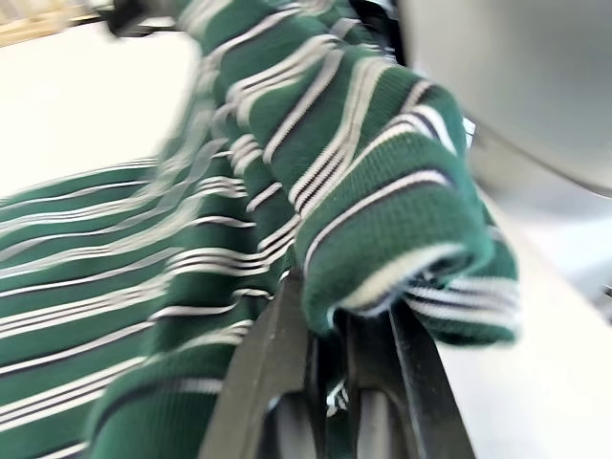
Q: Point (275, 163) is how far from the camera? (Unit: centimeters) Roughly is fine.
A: roughly 10 cm
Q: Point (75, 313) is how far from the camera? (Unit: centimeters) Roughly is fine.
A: roughly 14 cm
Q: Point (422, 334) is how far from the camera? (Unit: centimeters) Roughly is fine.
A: roughly 6 cm
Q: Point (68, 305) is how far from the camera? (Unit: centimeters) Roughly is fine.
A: roughly 14 cm
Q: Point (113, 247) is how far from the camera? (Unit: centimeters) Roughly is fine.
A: roughly 17 cm
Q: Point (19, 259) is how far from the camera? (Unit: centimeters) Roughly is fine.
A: roughly 17 cm
